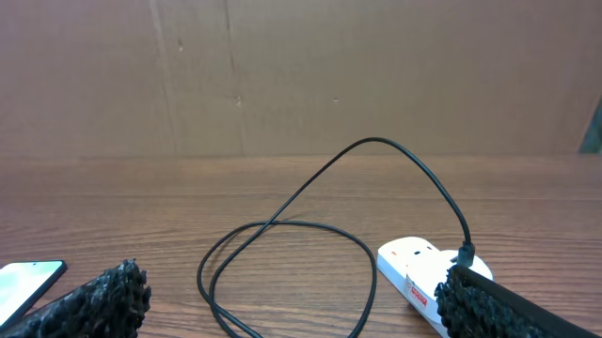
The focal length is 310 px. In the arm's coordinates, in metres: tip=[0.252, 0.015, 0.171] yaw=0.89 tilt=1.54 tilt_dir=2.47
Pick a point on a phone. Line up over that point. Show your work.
Phone: pixel (28, 277)
Going straight down, the gripper lands: below the picture
Error right in the picture ≈ -0.315 m
Error up in the picture ≈ 0.178 m
Picture right, in the arm's axes = (cos(yaw), sin(yaw)) = (cos(0.89), sin(0.89)) = (0.629, 0.777)
Picture up, in the arm's axes = (-sin(yaw), cos(yaw)) = (-0.777, 0.629)
Move = error right × picture right + error up × picture up = -0.315 × (0.629, 0.777) + 0.178 × (-0.777, 0.629) = (-0.336, -0.133) m
New position = tip + move = (0.252, 0.015) + (-0.336, -0.133) = (-0.084, -0.118) m
Length of the move = √((-0.336)² + (-0.133)²) = 0.361 m
Lined up already (within 0.02 m)? 0.361 ≥ 0.02, so no
